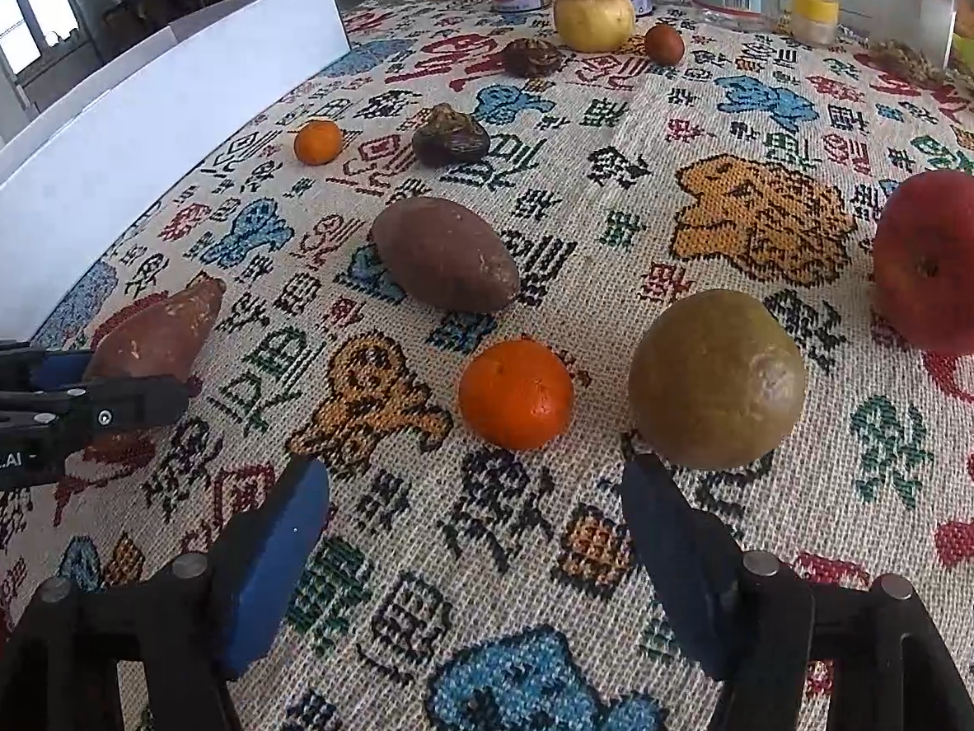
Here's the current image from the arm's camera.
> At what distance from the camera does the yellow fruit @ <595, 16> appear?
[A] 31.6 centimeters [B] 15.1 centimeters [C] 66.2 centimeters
A
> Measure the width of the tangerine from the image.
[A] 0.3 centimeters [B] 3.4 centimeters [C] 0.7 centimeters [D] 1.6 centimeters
B
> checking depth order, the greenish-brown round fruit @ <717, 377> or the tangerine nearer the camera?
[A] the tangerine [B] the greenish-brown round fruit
B
